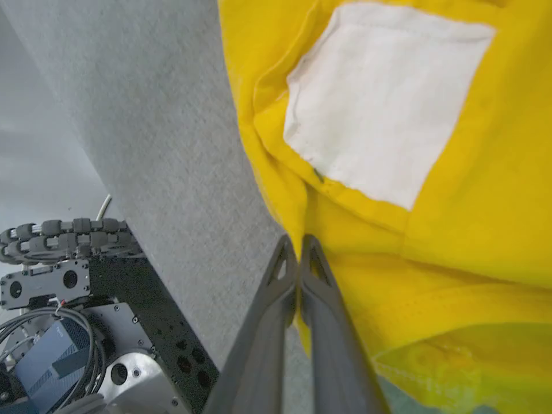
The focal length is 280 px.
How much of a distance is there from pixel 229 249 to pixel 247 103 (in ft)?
0.20

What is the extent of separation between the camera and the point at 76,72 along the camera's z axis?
162 millimetres

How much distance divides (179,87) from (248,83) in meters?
0.04

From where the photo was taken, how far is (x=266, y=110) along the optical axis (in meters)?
0.11

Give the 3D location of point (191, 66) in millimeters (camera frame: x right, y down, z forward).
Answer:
(-37, -61, 125)

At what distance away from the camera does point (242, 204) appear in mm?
118

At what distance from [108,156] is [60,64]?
67 millimetres

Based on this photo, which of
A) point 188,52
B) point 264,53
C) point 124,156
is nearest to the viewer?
point 264,53

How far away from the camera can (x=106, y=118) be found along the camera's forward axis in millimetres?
154

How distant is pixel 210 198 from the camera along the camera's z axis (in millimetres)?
124

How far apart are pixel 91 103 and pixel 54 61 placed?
1.66 inches

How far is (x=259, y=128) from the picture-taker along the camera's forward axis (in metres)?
0.10

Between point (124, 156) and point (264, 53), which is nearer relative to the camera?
point (264, 53)

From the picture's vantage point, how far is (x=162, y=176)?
137mm

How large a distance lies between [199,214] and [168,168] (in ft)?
0.09

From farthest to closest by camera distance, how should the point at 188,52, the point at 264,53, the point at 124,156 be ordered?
the point at 124,156
the point at 188,52
the point at 264,53

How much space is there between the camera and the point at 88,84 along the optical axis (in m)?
0.16

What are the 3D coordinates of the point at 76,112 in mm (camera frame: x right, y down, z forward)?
(-113, -53, 167)

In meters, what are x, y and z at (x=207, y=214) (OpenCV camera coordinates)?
(-0.030, 0.003, 0.126)

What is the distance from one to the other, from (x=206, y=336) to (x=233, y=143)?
87 mm

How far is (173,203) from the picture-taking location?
0.443ft

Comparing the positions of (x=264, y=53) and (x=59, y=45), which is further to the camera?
(x=59, y=45)

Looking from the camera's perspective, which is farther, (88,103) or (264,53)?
(88,103)
